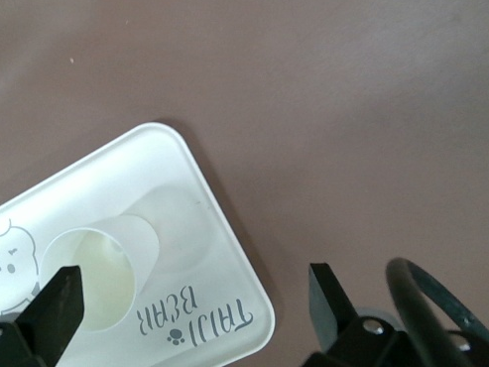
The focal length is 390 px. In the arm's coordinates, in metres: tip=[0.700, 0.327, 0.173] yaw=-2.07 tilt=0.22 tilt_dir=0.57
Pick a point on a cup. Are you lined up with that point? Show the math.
Cup: at (86, 247)
Going straight down, the gripper lands at: (245, 195)
Gap right in the picture ~ -0.138 m
Gap up in the picture ~ -0.044 m
Picture right, in the arm's axes = (cos(yaw), sin(yaw)) = (cos(-2.07), sin(-2.07)) = (-0.479, -0.878)
Picture up, in the arm's axes = (-sin(yaw), cos(yaw)) = (0.878, -0.479)
Move = gap right * picture right + gap up * picture up = -0.138 * (-0.479, -0.878) + (-0.044) * (0.878, -0.479) = (0.027, 0.142) m
Target = tip + move = (0.700, 0.327) + (0.027, 0.142) = (0.727, 0.469) m
Length of the move = sqrt(0.027**2 + 0.142**2) = 0.145 m
Lined up (within 0.02 m)? 0.145 >= 0.02, so no
